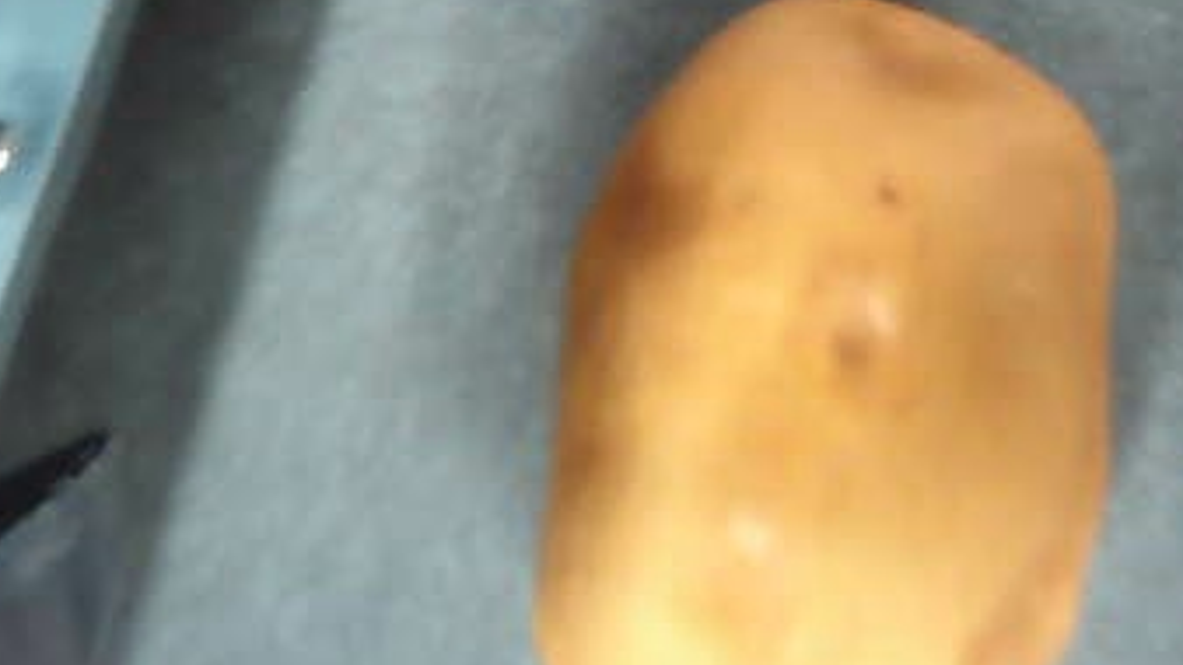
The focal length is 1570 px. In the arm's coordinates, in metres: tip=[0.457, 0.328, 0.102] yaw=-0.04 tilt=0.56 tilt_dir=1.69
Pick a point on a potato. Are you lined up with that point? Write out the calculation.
Potato: pixel (834, 397)
Spot straight below the gripper: (724, 470)
Error right in the picture: about 0.012 m
Error up in the picture: about 0.007 m
Picture right, in the arm's axes = (cos(yaw), sin(yaw)) = (cos(-0.04), sin(-0.04)) = (0.999, -0.040)
Picture up, in the arm's axes = (-sin(yaw), cos(yaw)) = (0.040, 0.999)
Move = error right * picture right + error up * picture up = 0.012 * (0.999, -0.040) + 0.007 * (0.040, 0.999) = (0.012, 0.007) m
New position = tip + move = (0.457, 0.328) + (0.012, 0.007) = (0.469, 0.335) m
Distance to move = sqrt(0.012^2 + 0.007^2) = 0.014 m
Lined up (within 0.02 m)? 0.014 < 0.02, so yes
